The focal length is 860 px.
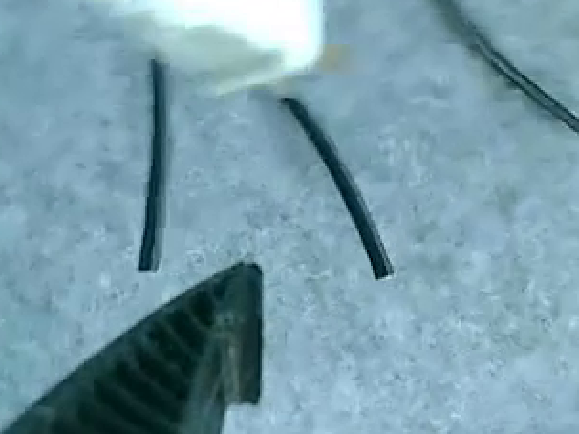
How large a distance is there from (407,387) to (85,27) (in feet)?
0.458

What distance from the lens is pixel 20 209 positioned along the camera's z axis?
23.2 centimetres

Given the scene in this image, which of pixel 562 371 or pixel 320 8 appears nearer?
pixel 320 8

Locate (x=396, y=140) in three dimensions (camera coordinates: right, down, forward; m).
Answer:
(0.030, -0.021, 0.240)

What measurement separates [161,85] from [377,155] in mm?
63

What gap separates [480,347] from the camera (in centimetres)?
26.2

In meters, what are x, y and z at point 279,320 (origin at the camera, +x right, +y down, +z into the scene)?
(-0.003, 0.029, 0.251)

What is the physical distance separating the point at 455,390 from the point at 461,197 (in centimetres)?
6.1

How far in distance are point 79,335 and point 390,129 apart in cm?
10.3

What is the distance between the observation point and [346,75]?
0.763ft

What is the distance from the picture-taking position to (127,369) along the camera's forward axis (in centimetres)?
10.6

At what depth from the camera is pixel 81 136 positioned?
0.750 feet

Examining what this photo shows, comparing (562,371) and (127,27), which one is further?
(562,371)

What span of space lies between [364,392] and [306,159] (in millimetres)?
74

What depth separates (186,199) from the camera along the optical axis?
0.237 metres

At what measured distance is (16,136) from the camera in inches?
8.92

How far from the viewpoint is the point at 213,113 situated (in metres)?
0.231

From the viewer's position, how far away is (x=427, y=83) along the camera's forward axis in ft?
0.775

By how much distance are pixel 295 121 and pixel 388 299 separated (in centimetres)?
6.0

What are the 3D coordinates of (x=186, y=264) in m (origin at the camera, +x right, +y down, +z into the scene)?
(-0.029, 0.013, 0.243)
